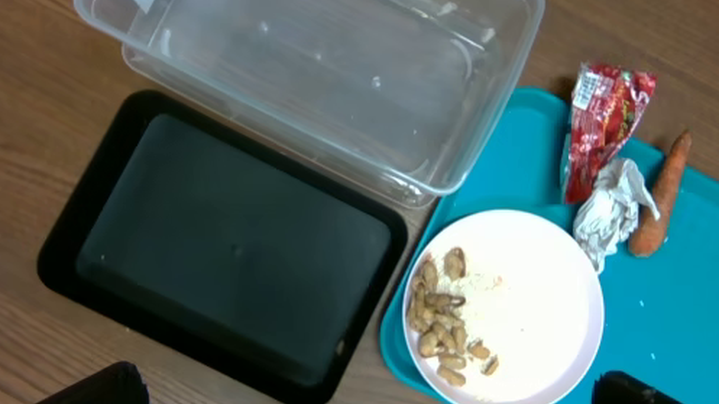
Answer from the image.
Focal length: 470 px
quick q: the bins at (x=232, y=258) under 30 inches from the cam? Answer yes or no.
Yes
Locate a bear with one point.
Not in frame
